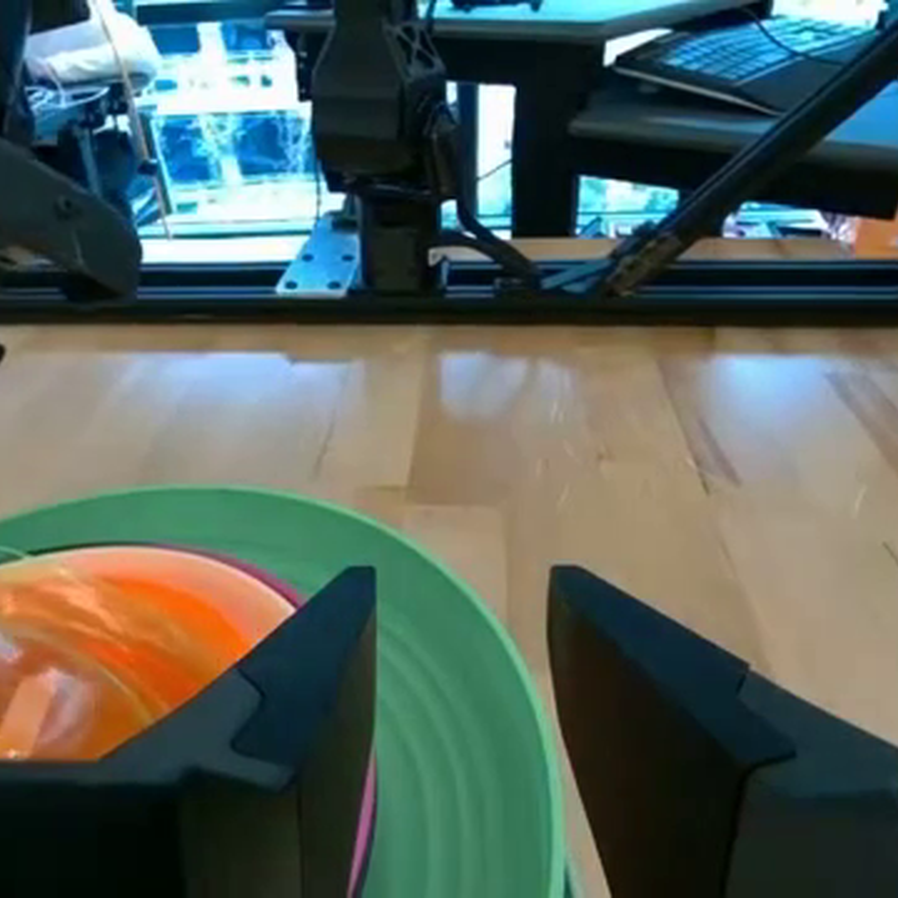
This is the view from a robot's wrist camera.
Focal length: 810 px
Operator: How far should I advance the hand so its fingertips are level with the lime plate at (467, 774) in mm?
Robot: 87 millimetres
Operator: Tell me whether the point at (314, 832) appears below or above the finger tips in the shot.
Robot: Below
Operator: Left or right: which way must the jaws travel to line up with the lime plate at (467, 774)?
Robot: Right
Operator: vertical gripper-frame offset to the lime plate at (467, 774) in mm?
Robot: 107 millimetres down
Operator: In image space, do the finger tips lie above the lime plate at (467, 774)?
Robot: Yes
